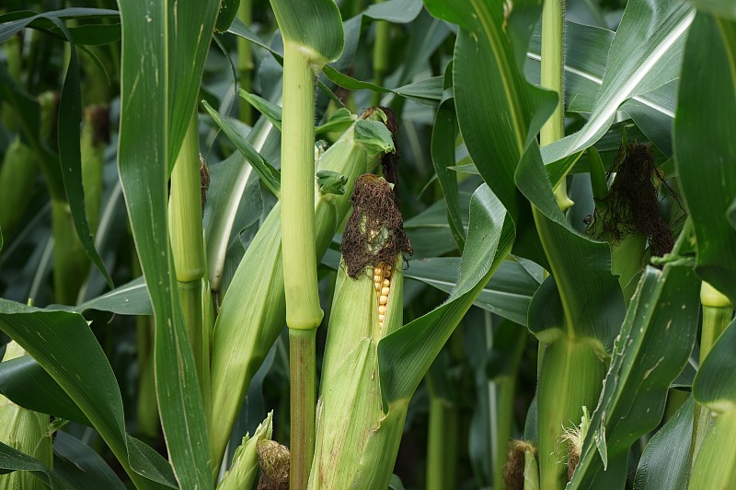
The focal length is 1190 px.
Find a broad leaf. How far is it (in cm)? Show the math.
Pixel: (444, 318)
Opposite edges: (384, 406), (503, 209)
Size in pixels = √((503 - 384)² + (406 - 209)²) = 230 px
Actual size ≈ 17.3 cm
Depth = focal length · actual size / size in pixels = 1190 · 17.3 / 230 = 89.5 cm
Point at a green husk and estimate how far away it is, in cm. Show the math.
Pixel: (265, 284)
Opposite edges: (212, 463), (370, 110)
Size in pixels = √((370 - 212)² + (463 - 110)²) = 387 px
Actual size ≈ 31.3 cm
Depth = focal length · actual size / size in pixels = 1190 · 31.3 / 387 = 96.2 cm
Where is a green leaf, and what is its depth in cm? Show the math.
Pixel: (74, 153)
Opposite edges: (60, 20), (111, 287)
Size in pixels = √((111 - 60)² + (287 - 20)²) = 272 px
Actual size ≈ 24.1 cm
Depth = focal length · actual size / size in pixels = 1190 · 24.1 / 272 = 105.4 cm
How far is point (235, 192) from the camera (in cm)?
114.0
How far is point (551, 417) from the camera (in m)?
0.954
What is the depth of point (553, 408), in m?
0.952
